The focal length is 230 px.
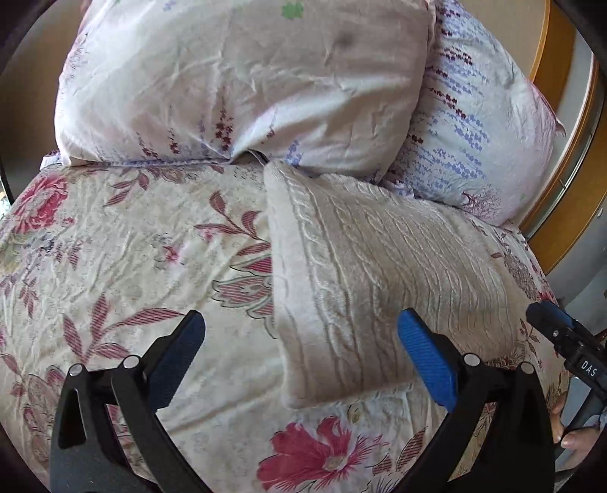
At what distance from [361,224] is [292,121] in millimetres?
132

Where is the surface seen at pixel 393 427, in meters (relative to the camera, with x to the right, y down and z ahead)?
(0.061, 0.121, 0.113)

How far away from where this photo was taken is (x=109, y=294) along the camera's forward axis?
0.13 metres

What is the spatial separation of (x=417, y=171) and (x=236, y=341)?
33.1 cm

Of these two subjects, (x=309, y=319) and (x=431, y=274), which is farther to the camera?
(x=431, y=274)

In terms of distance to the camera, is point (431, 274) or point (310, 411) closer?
point (310, 411)

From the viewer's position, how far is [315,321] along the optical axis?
0.366 feet

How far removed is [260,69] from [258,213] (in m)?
0.15

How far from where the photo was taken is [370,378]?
103mm

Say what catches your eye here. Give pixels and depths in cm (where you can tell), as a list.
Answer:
- floral bedspread (132, 258): 15.5 cm
- wooden headboard (549, 57)
- cream cable-knit garment (379, 265)

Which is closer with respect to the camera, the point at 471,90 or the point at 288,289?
the point at 288,289

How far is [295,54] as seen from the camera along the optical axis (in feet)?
0.55

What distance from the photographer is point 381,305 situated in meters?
0.12

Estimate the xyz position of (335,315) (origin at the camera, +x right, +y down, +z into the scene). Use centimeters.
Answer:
(1.7, 3.4, 11.2)

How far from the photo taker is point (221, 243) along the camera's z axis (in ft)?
0.62

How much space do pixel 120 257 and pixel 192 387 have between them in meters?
0.12

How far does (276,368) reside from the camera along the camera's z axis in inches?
5.08

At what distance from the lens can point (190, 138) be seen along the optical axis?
0.708 ft
